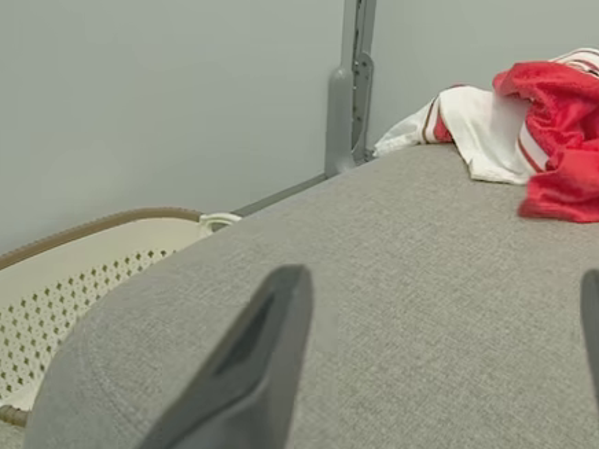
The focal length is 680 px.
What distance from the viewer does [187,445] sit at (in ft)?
0.24

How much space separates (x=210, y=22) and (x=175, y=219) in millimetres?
228

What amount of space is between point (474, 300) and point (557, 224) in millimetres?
99

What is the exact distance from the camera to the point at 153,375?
1.047ft

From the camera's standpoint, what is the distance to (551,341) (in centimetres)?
30.2

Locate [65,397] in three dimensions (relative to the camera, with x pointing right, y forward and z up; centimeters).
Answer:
(-11.1, 34.4, -8.4)

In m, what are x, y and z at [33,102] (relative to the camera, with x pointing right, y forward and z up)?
(-0.246, 0.689, 0.115)

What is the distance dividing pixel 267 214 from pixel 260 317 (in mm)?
340

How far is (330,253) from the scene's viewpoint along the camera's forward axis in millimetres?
371

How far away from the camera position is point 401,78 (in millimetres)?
1057

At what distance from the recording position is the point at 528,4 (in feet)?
2.85

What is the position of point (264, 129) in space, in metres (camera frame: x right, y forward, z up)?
(-0.043, 0.928, 0.128)

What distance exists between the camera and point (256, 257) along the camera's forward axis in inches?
14.86

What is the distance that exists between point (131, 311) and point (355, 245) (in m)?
0.12

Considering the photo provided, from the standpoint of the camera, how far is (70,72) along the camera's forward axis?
706 mm

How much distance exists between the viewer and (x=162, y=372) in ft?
1.04

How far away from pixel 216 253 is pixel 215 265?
0.046ft
